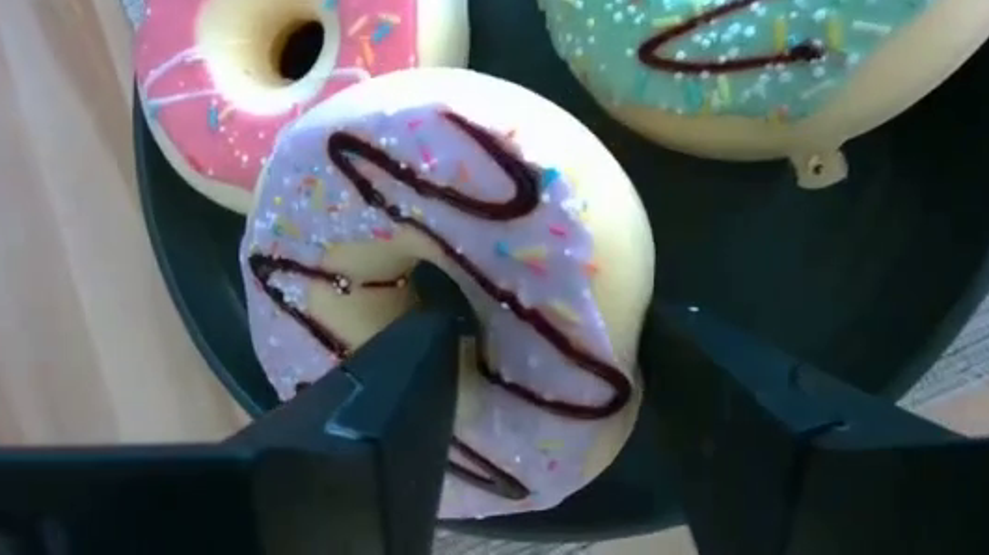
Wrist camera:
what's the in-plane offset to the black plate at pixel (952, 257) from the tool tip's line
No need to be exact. 0.07 metres to the right, then 0.01 metres up
